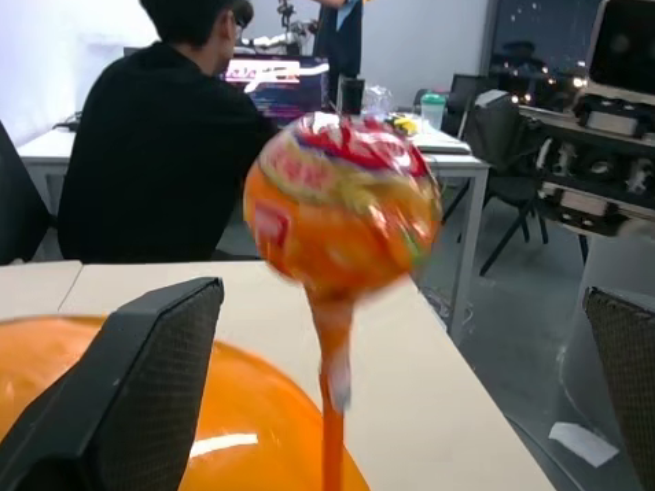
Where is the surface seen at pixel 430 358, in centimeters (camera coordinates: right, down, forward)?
(10.0, 11.1, 52.1)

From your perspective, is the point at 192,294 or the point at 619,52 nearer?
the point at 192,294

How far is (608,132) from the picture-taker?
0.230 m

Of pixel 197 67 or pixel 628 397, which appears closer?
pixel 628 397

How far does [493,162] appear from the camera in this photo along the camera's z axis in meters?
0.241

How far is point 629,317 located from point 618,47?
193 mm

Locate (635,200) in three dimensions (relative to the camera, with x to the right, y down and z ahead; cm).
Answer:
(13.6, -2.0, 23.2)

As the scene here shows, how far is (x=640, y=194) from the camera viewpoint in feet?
0.768

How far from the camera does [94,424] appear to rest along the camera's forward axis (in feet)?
0.197

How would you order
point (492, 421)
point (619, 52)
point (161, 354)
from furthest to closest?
point (492, 421) → point (619, 52) → point (161, 354)

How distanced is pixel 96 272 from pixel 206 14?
549 millimetres

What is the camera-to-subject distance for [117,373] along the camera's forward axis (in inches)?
2.61

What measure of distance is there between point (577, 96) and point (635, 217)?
0.062 m

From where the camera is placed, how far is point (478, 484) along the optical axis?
0.375 m

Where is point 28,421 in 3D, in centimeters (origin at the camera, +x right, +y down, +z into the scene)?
(-3.4, 2.0, 6.3)

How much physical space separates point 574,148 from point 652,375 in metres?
0.182

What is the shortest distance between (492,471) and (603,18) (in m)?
0.311

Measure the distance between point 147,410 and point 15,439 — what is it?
1.5cm

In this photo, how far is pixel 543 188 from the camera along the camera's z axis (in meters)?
0.246

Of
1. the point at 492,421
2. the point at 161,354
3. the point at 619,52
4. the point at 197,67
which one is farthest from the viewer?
the point at 197,67

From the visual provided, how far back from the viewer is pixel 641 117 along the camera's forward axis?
0.748ft

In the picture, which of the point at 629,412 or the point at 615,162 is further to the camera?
the point at 615,162

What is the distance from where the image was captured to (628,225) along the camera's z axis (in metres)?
0.248
